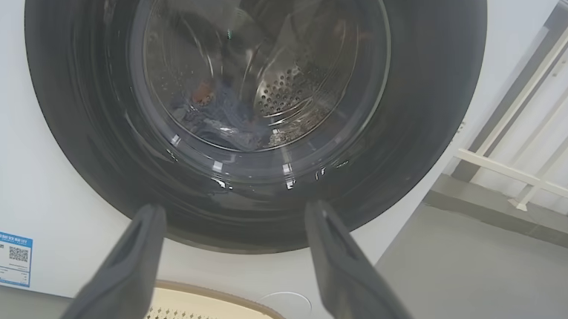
Of the spot at x=436, y=226 and the spot at x=393, y=90, the one in front from the camera's view is the spot at x=393, y=90.
The spot at x=200, y=216 and the spot at x=393, y=90 are 27.8 cm apart.
Of the spot at x=181, y=3 and the spot at x=352, y=137, the one with the larger depth is the spot at x=352, y=137.
Out of the spot at x=200, y=216 and the spot at x=502, y=274, the one further from the camera is the spot at x=502, y=274.
Taking depth into account, the spot at x=352, y=137 and the spot at x=181, y=3 are 25.6 cm apart.
The distance from the camera to the spot at x=2, y=242 is 45.8 cm.
Between the spot at x=2, y=242 and the spot at x=502, y=274, the distance is 142.6 cm.
